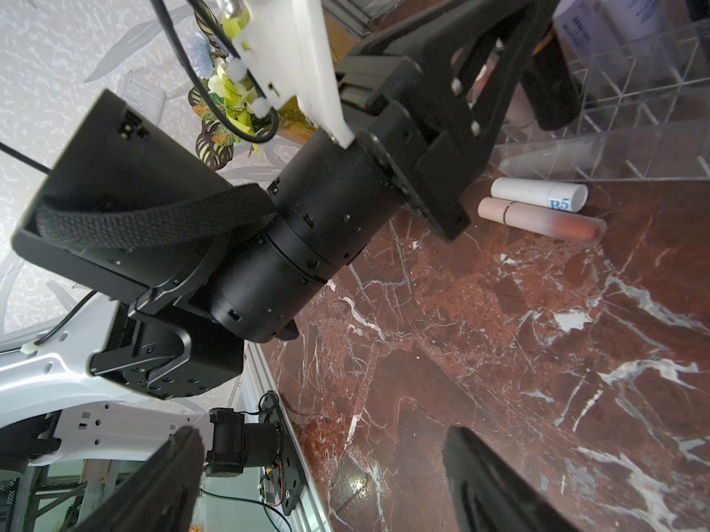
From the camera, the point at (270, 365) is more distant than the point at (590, 480) by 0.430 m.
The distance separating the point at (590, 480) and the point at (546, 391) is roughly 0.051 m.
The camera sees the point at (334, 244) at a depth of 0.142 m.
In this image, the depth of the point at (164, 250) is roughly 0.111 m.
How much farther the point at (27, 301) is than the point at (395, 450) from the camera: 0.199 m.
From the point at (270, 365) to the point at (334, 244) it is 0.567 m.
The depth of the point at (546, 391) is 0.236 m.
The estimated distance from the point at (27, 301) to the point at (164, 250) is 0.720 m.
